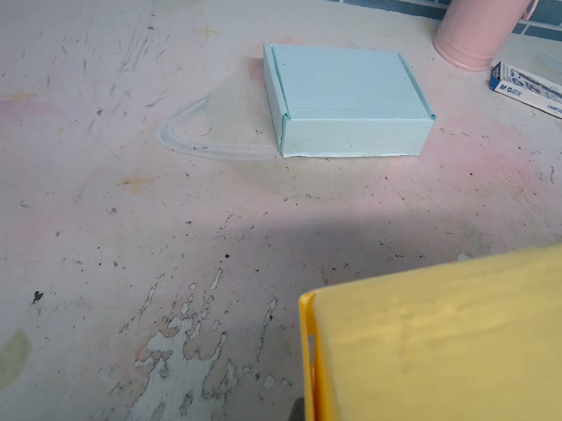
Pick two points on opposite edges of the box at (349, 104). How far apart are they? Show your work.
True span ≈ 11.4 cm
Edges: (349, 49), (349, 156)
Span in the image = 156 - 49 = 107 px
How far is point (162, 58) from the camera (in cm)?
34.2
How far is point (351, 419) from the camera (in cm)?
7.6
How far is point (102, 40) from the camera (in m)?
0.339
